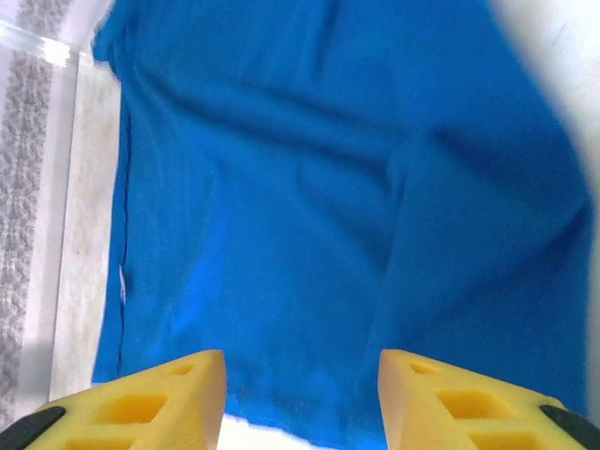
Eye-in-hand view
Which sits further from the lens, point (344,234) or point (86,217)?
point (86,217)
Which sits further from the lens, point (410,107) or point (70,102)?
point (70,102)
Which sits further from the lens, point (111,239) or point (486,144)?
point (111,239)
